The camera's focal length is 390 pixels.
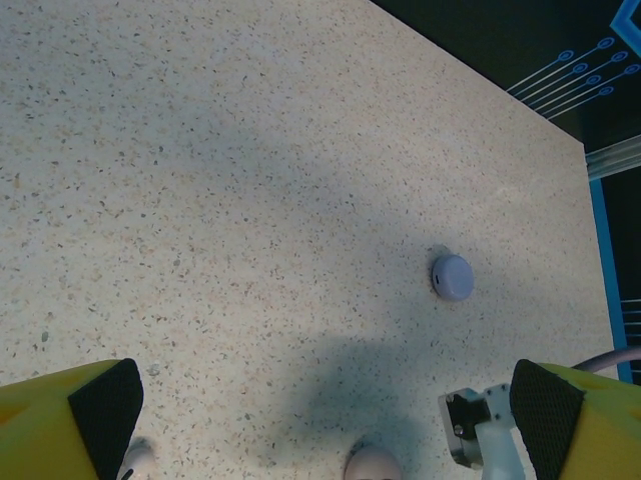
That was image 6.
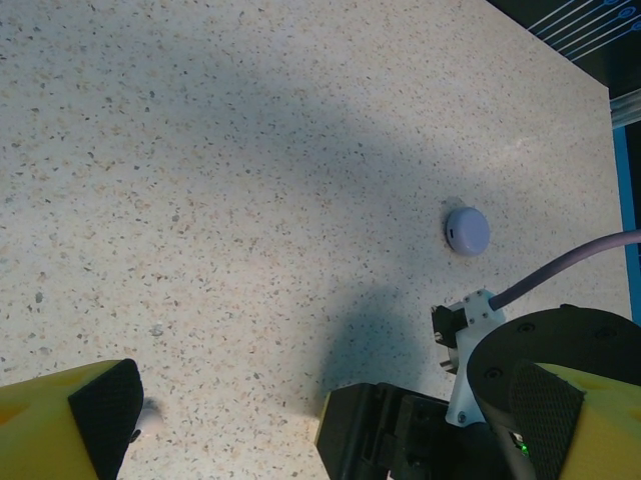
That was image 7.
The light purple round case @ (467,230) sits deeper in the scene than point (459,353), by 14cm.
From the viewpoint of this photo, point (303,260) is 30cm away.
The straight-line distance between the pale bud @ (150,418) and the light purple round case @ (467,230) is 30cm.
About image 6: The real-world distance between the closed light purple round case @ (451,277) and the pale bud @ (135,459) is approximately 30cm.
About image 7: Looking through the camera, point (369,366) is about 31cm away.
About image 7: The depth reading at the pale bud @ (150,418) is 22cm.
